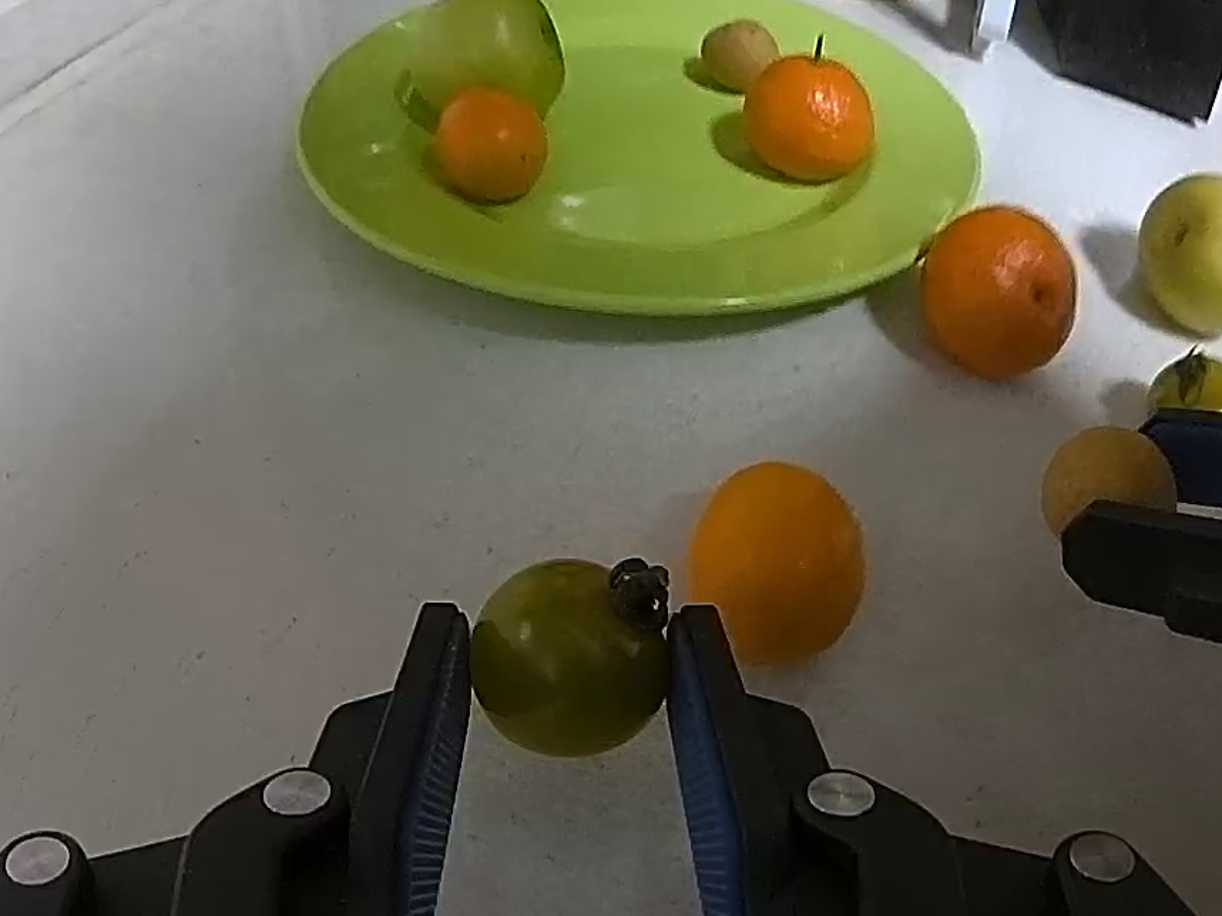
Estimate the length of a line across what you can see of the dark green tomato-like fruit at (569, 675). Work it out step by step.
Real size ≈ 2.8 cm
Edge pixels: (569, 559), (569, 758)
Apparent size = 758 - 559 = 199 px
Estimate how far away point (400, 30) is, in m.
0.312
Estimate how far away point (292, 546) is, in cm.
17.9
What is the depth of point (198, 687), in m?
0.155
